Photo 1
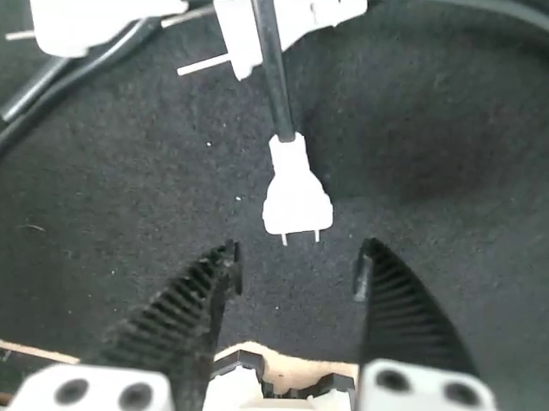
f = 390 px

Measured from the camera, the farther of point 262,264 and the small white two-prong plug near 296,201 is point 262,264.
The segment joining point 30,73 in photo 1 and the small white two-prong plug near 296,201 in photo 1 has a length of 9.2 cm.
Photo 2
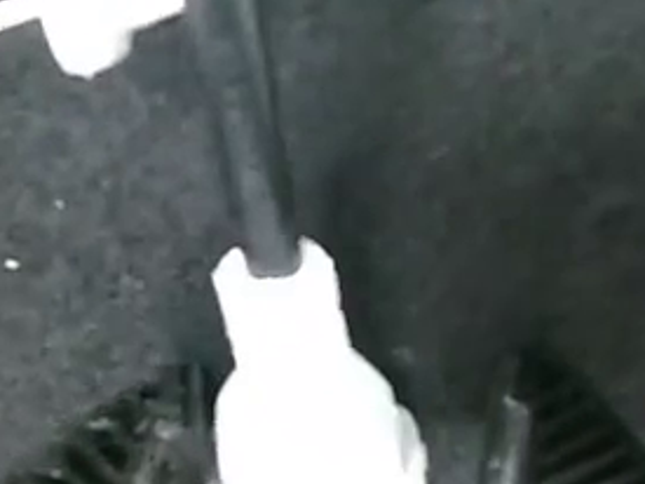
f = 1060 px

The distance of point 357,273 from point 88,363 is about 3.2 cm.
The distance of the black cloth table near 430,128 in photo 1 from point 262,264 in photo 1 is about 8.2 cm.
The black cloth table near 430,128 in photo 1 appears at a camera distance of 12.6 cm.
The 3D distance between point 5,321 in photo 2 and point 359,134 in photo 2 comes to 4.3 cm.
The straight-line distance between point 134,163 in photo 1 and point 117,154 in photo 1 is 0.6 cm.
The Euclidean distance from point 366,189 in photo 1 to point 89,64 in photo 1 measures 9.8 cm.
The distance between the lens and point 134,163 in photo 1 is 13.7 cm.
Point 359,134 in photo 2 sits 10.0 cm from the camera.
